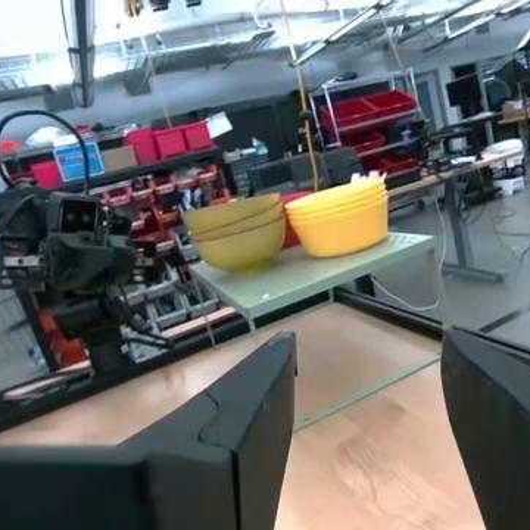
- the plain yellow bowl located at (239, 252) forward separation from the gripper tips along the tool axis: 0.405 m
- the plain yellow bowl located at (239, 252) side relative to gripper (left/right): left
